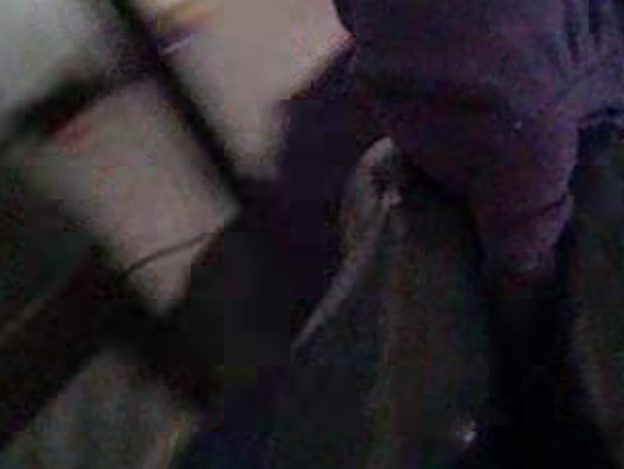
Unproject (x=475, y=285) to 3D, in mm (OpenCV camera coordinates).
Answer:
(13, 4, 66)

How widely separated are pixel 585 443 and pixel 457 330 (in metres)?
0.012

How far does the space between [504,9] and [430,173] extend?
0.052 ft

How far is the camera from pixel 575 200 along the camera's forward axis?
68 mm

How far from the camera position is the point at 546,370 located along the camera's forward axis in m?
0.065

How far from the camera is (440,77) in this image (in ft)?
0.235

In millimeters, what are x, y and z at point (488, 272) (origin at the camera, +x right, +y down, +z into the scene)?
(14, 3, 68)

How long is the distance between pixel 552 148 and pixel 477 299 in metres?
0.015

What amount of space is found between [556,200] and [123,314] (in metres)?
0.483

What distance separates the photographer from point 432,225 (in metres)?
0.069

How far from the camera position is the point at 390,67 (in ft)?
0.248

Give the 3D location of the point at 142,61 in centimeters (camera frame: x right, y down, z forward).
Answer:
(-13.8, -14.2, 69.5)

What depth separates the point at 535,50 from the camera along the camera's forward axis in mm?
70

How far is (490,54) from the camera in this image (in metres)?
0.070

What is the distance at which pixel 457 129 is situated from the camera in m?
0.071

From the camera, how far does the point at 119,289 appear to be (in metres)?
0.517
